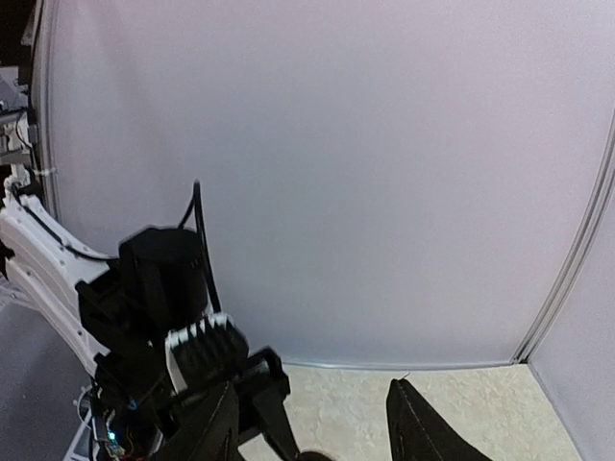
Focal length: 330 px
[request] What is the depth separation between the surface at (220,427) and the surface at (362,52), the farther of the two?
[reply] roughly 31.8 centimetres
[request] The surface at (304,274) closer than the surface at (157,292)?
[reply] no
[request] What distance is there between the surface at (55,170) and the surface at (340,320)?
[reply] roughly 58.3 centimetres
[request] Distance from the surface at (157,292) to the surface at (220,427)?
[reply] roughly 17.1 centimetres
